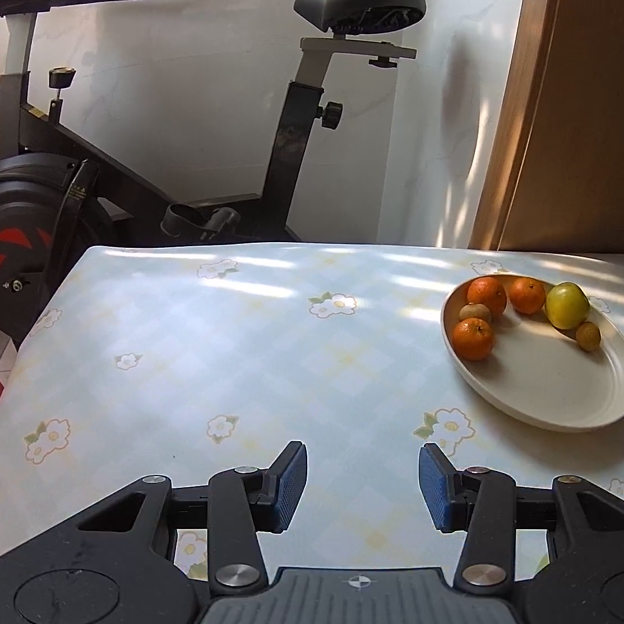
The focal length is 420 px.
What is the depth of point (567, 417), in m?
0.315
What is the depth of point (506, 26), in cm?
41.2
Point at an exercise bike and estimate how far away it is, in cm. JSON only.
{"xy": [36, 217], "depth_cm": 62.6}
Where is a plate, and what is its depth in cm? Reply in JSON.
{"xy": [535, 376], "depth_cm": 34.7}
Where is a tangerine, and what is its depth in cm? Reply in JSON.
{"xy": [485, 290], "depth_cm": 37.6}
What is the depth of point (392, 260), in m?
0.467
